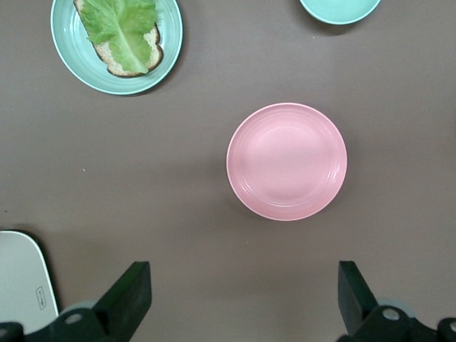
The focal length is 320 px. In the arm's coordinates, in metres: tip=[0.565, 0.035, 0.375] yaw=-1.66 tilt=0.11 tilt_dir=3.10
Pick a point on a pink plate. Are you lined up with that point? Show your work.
Pink plate: at (287, 153)
Where the gripper would land: (258, 141)
Error right in the picture ≈ 0.050 m
Error up in the picture ≈ -0.021 m
Picture right, in the arm's axes = (cos(yaw), sin(yaw)) = (cos(-1.66), sin(-1.66)) = (-0.089, -0.996)
Picture up, in the arm's axes = (-sin(yaw), cos(yaw)) = (0.996, -0.089)
Move = error right · picture right + error up · picture up = 0.050 · (-0.089, -0.996) + (-0.021) · (0.996, -0.089) = (-0.025, -0.048) m
Target = tip + move = (0.565, 0.035) + (-0.025, -0.048) = (0.540, -0.013) m
Distance to move = √((-0.025)² + (-0.048)²) = 0.054 m
Lined up (within 0.02 m)? 0.054 ≥ 0.02, so no
